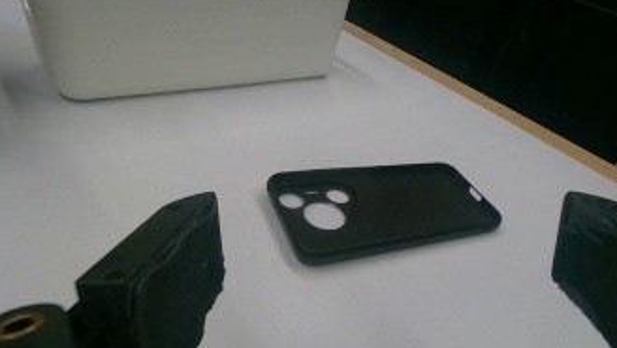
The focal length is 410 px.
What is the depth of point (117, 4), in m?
0.288
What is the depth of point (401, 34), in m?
1.612
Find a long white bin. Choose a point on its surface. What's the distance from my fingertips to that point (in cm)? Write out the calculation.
Where the fingertips would meet: at (383, 209), depth ≈ 11.2 cm
Long white bin: at (147, 27), depth ≈ 31.1 cm
Ahead = object depth - fingertip depth = 31.1 - 11.2 = 19.9 cm
Right of the fingertips ≈ -16.4 cm
Down from the fingertips ≈ -12.8 cm
Straight-line distance = sqrt(ahead^2 + right^2 + down^2) = sqrt(19.9^2 + (-16.4)^2 + (-12.8)^2) = 28.8 cm
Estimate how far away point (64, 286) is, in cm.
19.4
